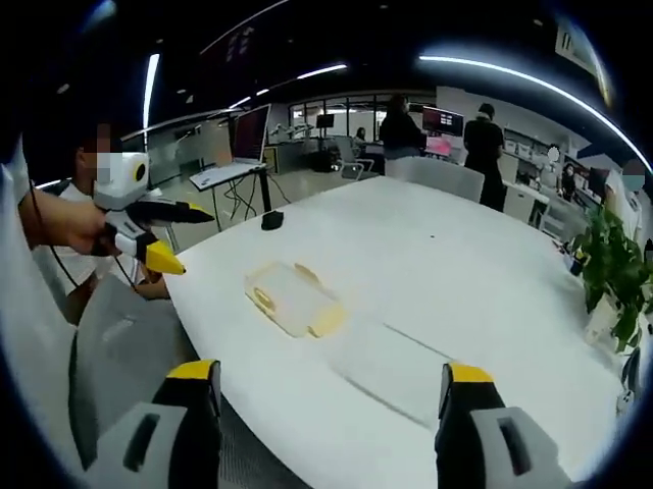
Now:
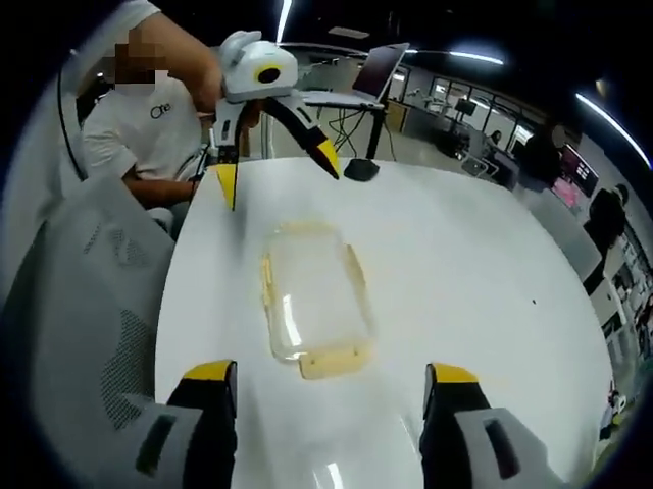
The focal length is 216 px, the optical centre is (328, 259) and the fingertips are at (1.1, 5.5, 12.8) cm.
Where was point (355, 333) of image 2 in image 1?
[329, 305]
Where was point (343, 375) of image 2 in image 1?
[337, 328]
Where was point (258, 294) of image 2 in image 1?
[261, 314]
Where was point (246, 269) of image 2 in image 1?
[244, 306]
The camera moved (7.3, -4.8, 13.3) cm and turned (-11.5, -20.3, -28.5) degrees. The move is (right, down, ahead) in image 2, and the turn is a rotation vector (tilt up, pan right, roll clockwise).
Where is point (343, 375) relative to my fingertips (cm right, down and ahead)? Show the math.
In image 1: (337, 328)
Lens distortion: too large to triangulate
Estimated depth: about 18.1 cm
Right of the camera: about 1.4 cm
Down from the camera: about 10.9 cm
Offset = (right, down, depth) - fingertips = (1.4, 10.9, 18.1) - (1.1, 5.5, 12.8) = (0.3, 5.4, 5.3) cm
Between the fingers? no
